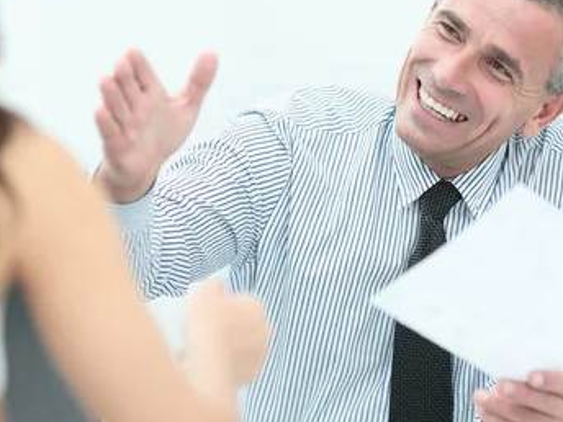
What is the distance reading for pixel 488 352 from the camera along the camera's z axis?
6.22 ft

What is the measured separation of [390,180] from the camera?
2581mm

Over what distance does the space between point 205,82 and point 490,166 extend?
3.37 feet

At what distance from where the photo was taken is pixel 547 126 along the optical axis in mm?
2736

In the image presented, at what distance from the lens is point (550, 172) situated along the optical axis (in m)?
2.66

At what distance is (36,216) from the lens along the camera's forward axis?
104cm

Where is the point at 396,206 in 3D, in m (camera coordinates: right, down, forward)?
(0.20, -0.01, 2.55)

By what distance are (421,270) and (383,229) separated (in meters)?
0.71

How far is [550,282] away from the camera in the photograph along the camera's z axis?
6.11 ft

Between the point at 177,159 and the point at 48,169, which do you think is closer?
the point at 48,169

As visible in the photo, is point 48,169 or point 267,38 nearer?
point 48,169

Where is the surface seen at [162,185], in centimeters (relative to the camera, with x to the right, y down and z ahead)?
(-20, -4, 249)

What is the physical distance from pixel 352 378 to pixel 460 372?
0.59 feet

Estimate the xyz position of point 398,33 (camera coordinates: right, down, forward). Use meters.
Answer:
(0.35, -0.54, 4.53)

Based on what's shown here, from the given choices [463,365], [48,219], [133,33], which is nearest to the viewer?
[48,219]

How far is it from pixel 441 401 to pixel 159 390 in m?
1.47

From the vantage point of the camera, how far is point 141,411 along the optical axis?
1.05 metres

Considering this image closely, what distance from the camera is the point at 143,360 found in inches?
41.2

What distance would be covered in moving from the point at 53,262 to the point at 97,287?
0.12 feet

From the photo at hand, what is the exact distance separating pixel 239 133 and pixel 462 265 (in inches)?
32.3

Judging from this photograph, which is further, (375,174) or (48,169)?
(375,174)

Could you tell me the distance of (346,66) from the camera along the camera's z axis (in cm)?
452

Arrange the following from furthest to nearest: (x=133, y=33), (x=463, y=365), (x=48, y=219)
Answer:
(x=133, y=33) → (x=463, y=365) → (x=48, y=219)
